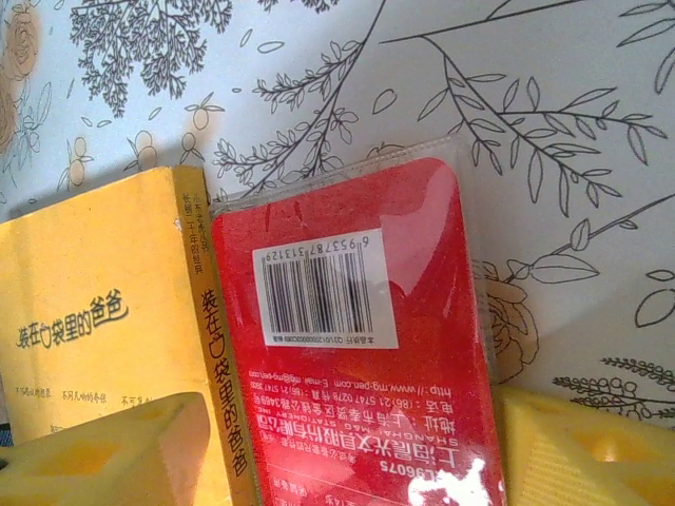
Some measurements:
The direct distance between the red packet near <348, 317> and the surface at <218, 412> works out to 0.058 m.
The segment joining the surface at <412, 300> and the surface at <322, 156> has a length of 0.047 m.
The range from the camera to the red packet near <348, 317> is 0.094 m.
